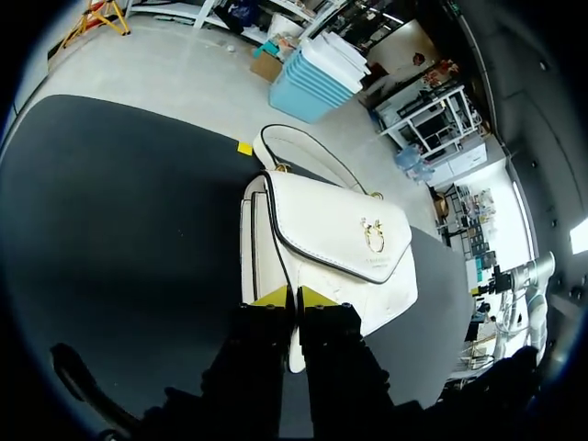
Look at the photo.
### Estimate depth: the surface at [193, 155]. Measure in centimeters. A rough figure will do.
Approx. 16 cm.

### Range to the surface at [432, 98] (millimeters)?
Approx. 2044 mm.

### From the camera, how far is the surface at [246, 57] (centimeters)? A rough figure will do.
Approx. 154 cm.

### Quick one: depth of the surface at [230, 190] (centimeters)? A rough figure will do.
Approx. 18 cm.

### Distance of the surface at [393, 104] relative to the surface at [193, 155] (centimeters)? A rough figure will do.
Approx. 369 cm.

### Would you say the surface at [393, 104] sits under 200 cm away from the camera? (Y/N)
N.

